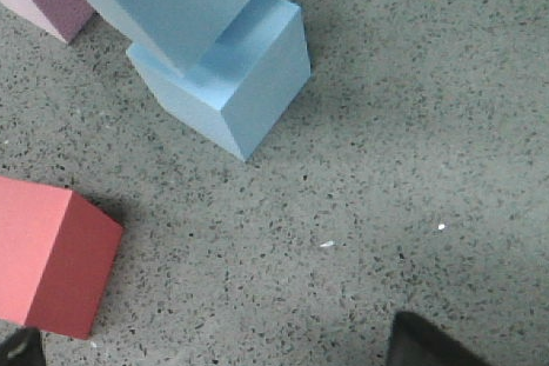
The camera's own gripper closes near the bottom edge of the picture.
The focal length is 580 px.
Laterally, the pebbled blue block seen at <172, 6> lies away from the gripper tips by 2 cm to the left.
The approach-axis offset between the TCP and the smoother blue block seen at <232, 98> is 16 cm.
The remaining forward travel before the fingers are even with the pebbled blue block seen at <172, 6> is 12 cm.
